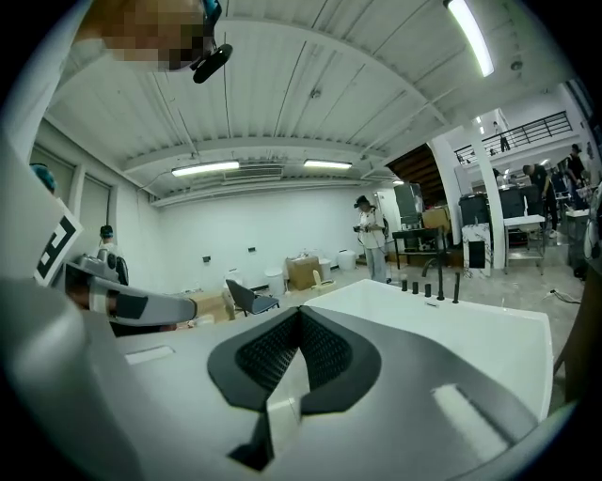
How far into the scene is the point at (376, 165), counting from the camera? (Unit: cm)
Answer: 331.1
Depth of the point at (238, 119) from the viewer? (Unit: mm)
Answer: 1543
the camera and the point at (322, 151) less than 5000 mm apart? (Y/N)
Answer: Y
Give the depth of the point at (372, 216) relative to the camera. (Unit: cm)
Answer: 213.8
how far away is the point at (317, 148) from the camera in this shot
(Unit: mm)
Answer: 2366
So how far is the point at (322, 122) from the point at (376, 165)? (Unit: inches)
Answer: 87.3
